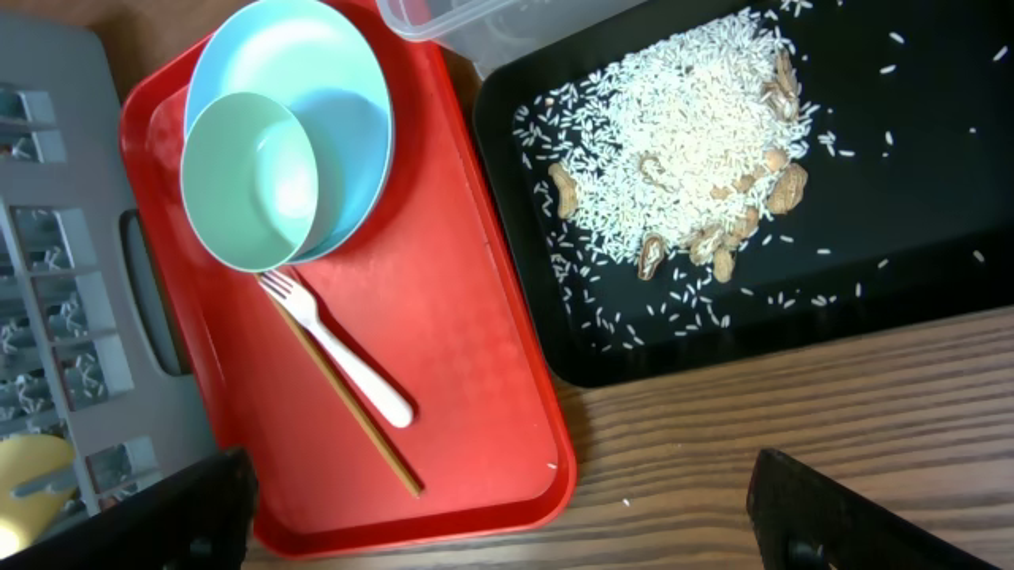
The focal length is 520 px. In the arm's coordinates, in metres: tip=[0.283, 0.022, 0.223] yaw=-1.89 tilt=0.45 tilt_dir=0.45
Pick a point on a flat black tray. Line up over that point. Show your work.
Flat black tray: at (951, 238)
Spot straight below the gripper: (625, 303)
Error right in the image ≈ 0.159 m
Error up in the image ≈ 0.042 m
Image right, in the arm's axes = (cos(yaw), sin(yaw)) = (cos(-1.89), sin(-1.89)) = (-0.314, -0.949)
Image up, in the arm's axes = (-sin(yaw), cos(yaw)) = (0.949, -0.314)
Move = error right × image right + error up × image up = 0.159 × (-0.314, -0.949) + 0.042 × (0.949, -0.314) = (-0.010, -0.164) m
Goal = tip + move = (0.283, 0.022) + (-0.010, -0.164) = (0.273, -0.142) m
Distance to move = √((-0.010)² + (-0.164)²) = 0.164 m
Lined up before moving (within 0.02 m)? 0.164 ≥ 0.02, so no
